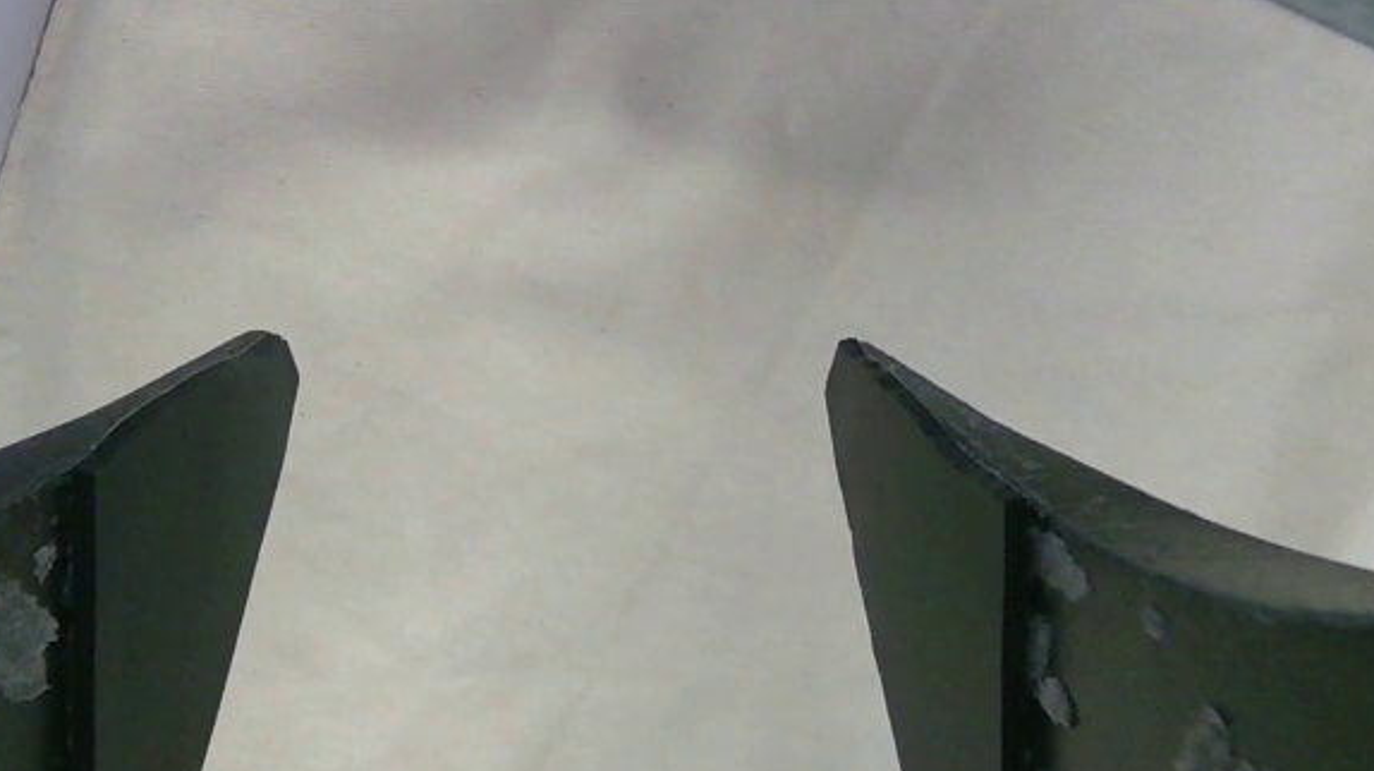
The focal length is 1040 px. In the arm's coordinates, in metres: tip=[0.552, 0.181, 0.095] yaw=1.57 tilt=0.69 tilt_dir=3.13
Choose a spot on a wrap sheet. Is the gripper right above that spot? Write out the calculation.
Wrap sheet: pixel (590, 82)
Where the gripper would land: (566, 243)
Offset right in the image ≈ 0.005 m
Offset up in the image ≈ 0.034 m
Image right, in the arm's axes = (cos(yaw), sin(yaw)) = (cos(1.57), sin(1.57)) = (0.001, 1.000)
Image up, in the arm's axes = (-sin(yaw), cos(yaw)) = (-1.000, 0.001)
Move = offset right × image right + offset up × image up = 0.005 × (0.001, 1.000) + 0.034 × (-1.000, 0.001) = (-0.034, 0.005) m
Goal = tip + move = (0.552, 0.181) + (-0.034, 0.005) = (0.518, 0.186) m
Length of the move = √((-0.034)² + 0.005²) = 0.034 m
Lined up (within 0.02 m)? 0.034 ≥ 0.02, so no
